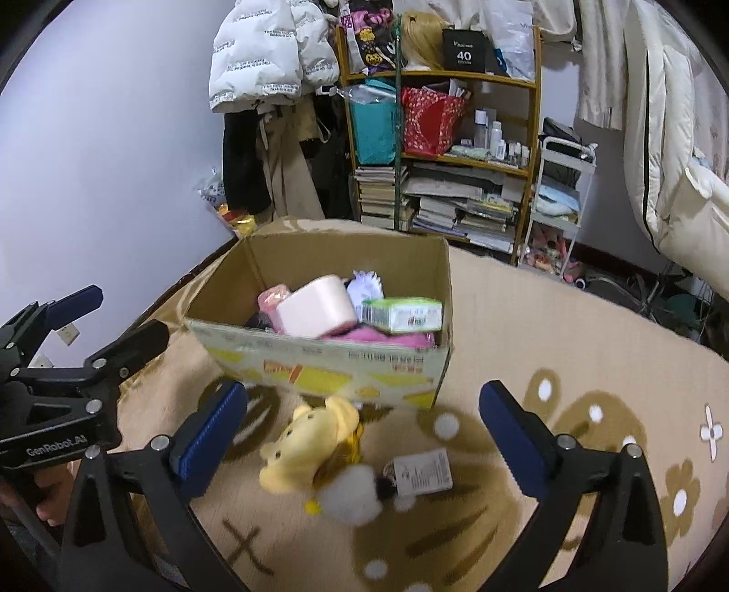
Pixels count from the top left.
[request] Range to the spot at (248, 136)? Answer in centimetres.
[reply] 84.6 cm.
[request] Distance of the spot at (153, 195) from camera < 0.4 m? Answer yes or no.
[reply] No.
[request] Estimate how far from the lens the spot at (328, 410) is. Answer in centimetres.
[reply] 24.4 cm.
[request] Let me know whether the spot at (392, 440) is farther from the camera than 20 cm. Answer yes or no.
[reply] Yes.
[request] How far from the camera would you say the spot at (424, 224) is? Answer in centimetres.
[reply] 108.0 cm.
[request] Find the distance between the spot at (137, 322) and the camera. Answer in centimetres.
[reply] 94.3 cm.
